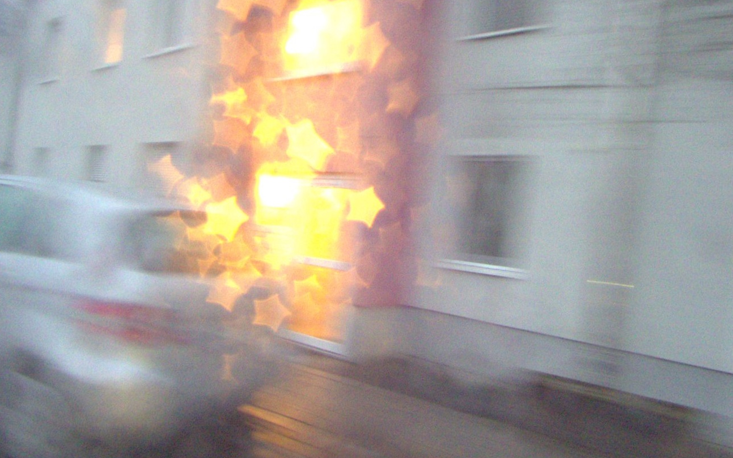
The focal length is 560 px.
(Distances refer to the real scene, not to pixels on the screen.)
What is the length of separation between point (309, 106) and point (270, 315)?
14.0ft

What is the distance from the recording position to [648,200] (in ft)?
18.0

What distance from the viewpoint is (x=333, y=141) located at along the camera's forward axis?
7.17 meters

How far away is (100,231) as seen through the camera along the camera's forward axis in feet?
10.0

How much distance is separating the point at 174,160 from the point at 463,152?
4743mm

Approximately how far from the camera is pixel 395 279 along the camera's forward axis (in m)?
6.97

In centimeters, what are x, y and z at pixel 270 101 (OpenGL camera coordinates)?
(-136, 175, -803)

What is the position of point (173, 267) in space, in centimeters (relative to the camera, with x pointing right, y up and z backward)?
(-109, -21, -315)

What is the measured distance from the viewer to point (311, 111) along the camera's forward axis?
7.44 metres

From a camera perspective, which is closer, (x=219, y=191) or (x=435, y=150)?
(x=435, y=150)

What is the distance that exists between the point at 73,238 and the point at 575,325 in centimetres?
478

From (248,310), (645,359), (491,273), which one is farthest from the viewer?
(491,273)

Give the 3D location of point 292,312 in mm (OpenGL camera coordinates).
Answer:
(-528, -571, -3973)

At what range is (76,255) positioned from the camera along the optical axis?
3.02m

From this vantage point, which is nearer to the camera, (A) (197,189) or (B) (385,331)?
(B) (385,331)

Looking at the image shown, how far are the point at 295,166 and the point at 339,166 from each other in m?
0.82

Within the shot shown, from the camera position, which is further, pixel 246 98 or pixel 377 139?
pixel 246 98

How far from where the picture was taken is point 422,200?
23.8 feet

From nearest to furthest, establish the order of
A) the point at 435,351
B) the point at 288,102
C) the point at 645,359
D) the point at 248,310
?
the point at 248,310 < the point at 645,359 < the point at 435,351 < the point at 288,102

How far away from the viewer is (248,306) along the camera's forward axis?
3.50 meters

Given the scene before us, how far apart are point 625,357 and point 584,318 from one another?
524mm

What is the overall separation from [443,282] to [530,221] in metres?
1.34

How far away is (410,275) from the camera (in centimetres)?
721
